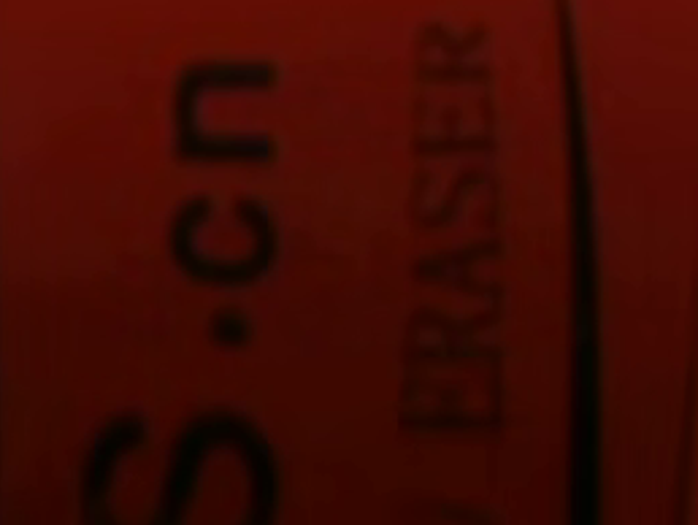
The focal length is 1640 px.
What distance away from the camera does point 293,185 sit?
0.342 ft

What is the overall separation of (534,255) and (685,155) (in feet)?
0.04

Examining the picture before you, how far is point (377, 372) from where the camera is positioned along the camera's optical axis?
10.8 cm

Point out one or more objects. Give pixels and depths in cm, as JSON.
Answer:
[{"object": "eraser", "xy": [353, 277], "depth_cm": 10.6}]

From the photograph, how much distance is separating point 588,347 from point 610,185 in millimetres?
11

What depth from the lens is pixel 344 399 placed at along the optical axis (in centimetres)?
10.8

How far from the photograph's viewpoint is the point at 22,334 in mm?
106

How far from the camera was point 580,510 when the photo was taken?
0.11 metres

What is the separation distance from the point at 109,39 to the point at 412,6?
0.02 meters

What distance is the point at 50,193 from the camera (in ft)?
0.34

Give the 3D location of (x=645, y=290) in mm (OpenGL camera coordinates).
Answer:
(19, -2, -107)

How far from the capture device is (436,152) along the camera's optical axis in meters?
0.10

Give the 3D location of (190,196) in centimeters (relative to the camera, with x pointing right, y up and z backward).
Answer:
(-1.0, 0.4, -10.4)

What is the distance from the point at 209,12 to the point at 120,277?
1.8 cm

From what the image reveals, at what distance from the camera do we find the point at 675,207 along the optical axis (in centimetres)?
10.5
